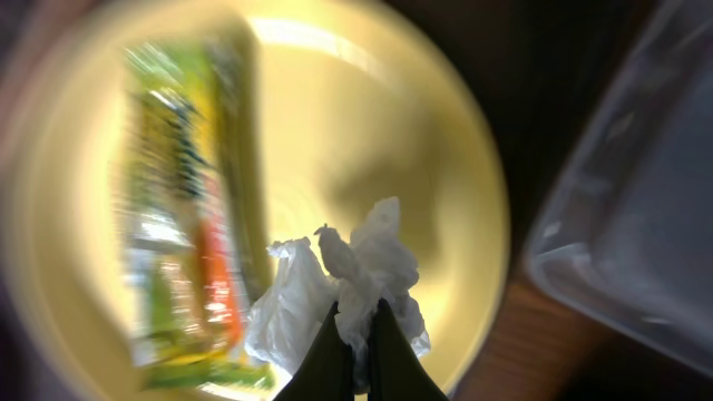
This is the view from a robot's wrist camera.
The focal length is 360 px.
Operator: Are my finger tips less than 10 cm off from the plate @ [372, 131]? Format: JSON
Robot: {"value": true}
